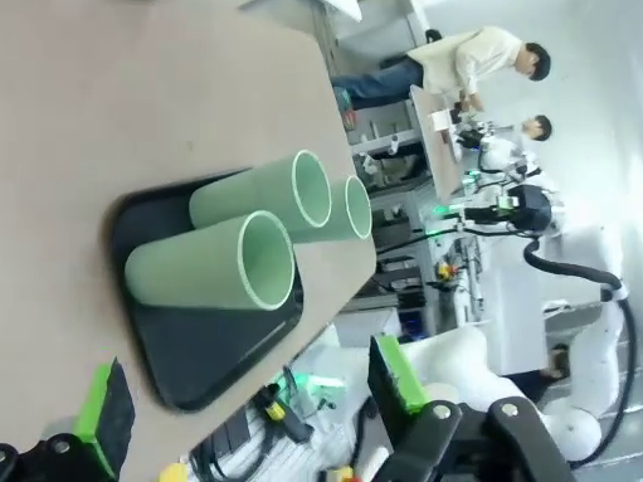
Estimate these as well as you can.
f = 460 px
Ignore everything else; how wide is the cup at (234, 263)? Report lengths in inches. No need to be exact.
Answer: around 3 inches
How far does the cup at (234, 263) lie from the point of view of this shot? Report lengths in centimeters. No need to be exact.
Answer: around 37 centimeters
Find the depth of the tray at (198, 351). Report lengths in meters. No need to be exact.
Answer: around 0.51 meters
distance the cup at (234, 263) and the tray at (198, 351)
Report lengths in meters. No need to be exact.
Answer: around 0.21 meters
